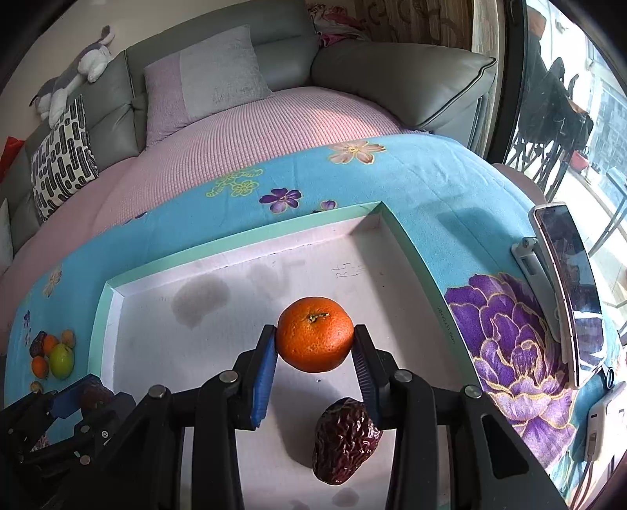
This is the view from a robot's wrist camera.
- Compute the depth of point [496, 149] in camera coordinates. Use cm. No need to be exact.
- Depth: 64 cm.
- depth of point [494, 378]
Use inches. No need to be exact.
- Around 5 in.
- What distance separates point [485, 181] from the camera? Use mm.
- Looks like 241 mm.
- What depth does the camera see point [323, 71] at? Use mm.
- About 595 mm.
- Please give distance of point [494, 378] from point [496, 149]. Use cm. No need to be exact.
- About 96 cm apart.
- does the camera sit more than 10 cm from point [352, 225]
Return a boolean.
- True
